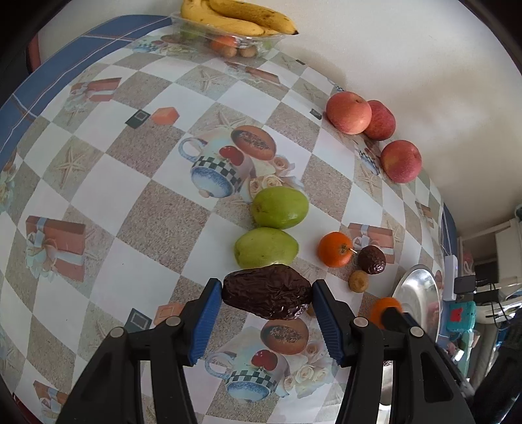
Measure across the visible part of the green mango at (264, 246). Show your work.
Physical span ≈ 5.1 cm
Edges: (234, 249), (298, 244)
Span in pixels = √((298 - 234)² + (249 - 244)²) = 64 px
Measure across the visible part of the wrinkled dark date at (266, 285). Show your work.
Physical span ≈ 3.2 cm
Edges: (266, 266), (267, 319)
Span in pixels = √((267 - 266)² + (319 - 266)²) = 53 px
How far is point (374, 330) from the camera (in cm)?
6.6
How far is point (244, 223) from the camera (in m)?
0.18
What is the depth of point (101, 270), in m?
0.12
